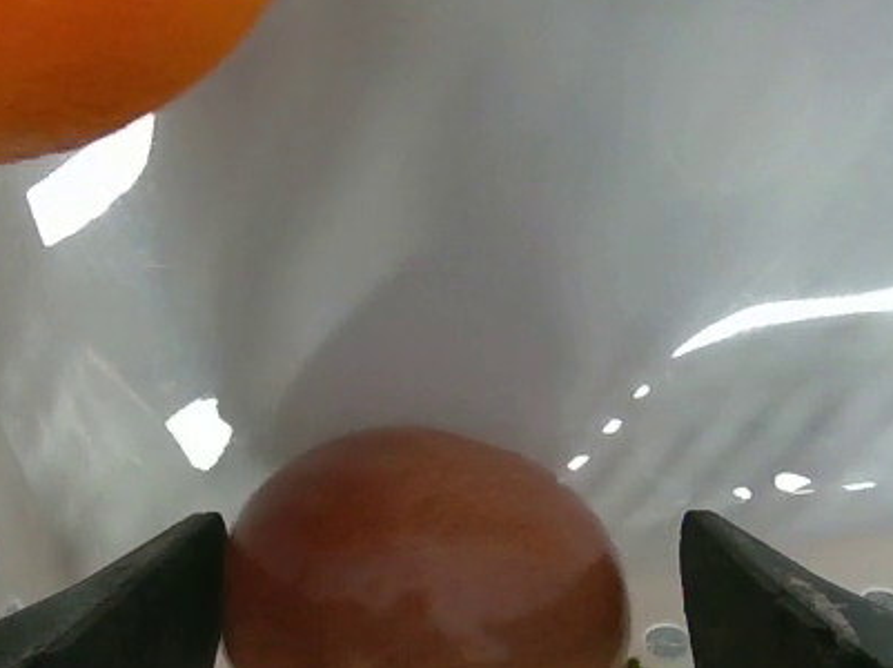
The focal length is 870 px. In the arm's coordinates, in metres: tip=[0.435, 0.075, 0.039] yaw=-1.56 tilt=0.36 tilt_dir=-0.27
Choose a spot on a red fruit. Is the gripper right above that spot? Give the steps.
Red fruit: pixel (428, 615)
Going straight down, the gripper lands at: (449, 524)
Gap right in the picture ≈ -0.006 m
Gap up in the picture ≈ 0.007 m, after correcting for the viewing angle (in raw pixels, the point is below the landing spot)
Picture right, in the arm's axes = (cos(yaw), sin(yaw)) = (cos(-1.56), sin(-1.56)) = (0.011, -1.000)
Picture up, in the arm's axes = (-sin(yaw), cos(yaw)) = (1.000, 0.011)
Move = gap right × picture right + gap up × picture up = -0.006 × (0.011, -1.000) + 0.007 × (1.000, 0.011) = (0.007, 0.006) m
New position = tip + move = (0.435, 0.075) + (0.007, 0.006) = (0.442, 0.081) m
Length of the move = √(0.007² + 0.006²) = 0.009 m
Lined up (within 0.02 m)? 0.009 < 0.02, so yes
